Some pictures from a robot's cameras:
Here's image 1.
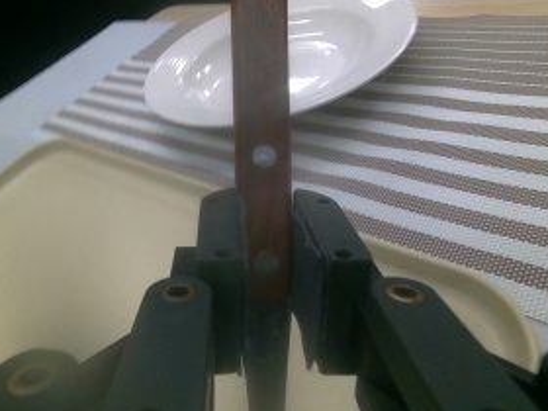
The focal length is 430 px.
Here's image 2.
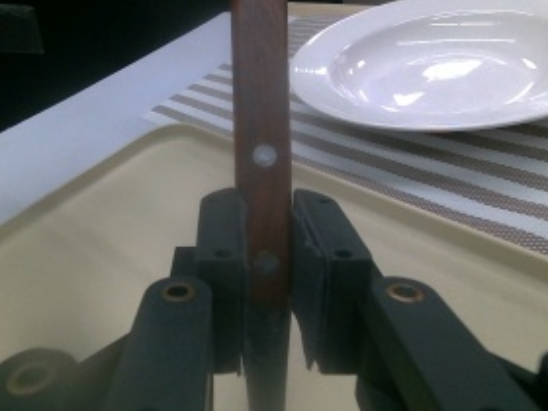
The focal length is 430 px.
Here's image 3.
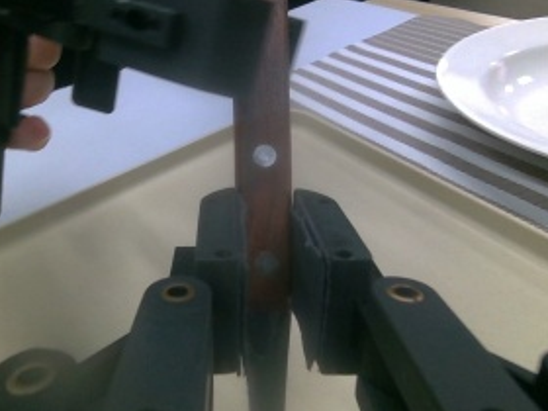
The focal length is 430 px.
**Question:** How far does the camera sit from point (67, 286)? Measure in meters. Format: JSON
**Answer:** {"value_m": 0.213}

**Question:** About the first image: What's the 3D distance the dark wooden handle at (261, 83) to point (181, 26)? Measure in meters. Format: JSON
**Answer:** {"value_m": 0.473}

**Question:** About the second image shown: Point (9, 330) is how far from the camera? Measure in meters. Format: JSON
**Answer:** {"value_m": 0.219}

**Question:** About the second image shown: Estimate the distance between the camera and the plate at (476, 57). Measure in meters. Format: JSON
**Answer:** {"value_m": 0.329}

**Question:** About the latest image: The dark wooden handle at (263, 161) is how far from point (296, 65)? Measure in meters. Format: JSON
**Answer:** {"value_m": 0.336}

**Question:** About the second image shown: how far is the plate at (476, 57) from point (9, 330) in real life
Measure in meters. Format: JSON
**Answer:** {"value_m": 0.361}

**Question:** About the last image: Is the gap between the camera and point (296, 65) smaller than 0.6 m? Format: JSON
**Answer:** {"value": true}

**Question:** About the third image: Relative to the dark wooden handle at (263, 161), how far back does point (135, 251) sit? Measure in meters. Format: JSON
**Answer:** {"value_m": 0.140}

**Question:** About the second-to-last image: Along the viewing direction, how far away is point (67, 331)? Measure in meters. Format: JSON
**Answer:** {"value_m": 0.211}

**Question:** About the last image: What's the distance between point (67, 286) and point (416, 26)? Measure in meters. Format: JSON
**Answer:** {"value_m": 0.411}

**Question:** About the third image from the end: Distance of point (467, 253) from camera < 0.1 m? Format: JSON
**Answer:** {"value": false}

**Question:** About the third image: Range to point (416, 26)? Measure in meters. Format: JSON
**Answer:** {"value_m": 0.447}

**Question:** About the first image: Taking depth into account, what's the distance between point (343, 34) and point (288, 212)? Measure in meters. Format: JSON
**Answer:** {"value_m": 0.298}

